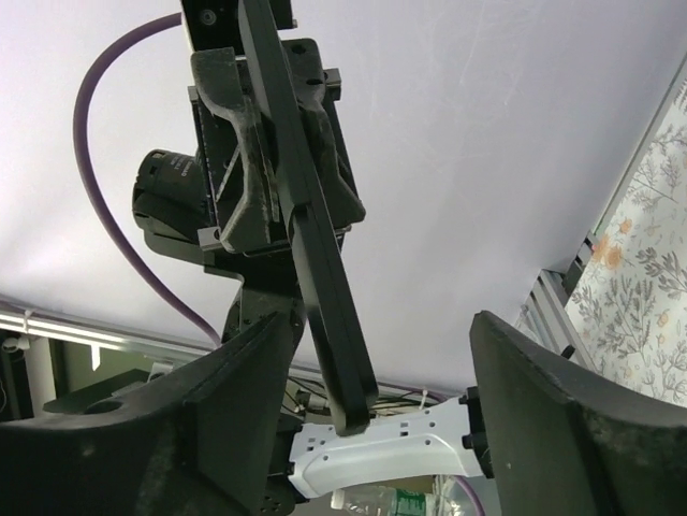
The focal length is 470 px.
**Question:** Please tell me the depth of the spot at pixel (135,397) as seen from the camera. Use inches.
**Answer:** Estimated at 3.3in.

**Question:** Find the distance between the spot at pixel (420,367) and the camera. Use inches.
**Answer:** Its depth is about 32.4in.

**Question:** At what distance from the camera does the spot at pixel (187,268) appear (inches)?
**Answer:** 30.1in, roughly.

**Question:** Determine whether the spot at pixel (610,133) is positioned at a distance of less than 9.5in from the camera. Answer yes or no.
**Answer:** no

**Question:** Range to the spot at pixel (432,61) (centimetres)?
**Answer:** About 57.2cm from the camera.

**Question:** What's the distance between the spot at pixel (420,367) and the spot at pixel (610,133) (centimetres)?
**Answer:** About 48.2cm.

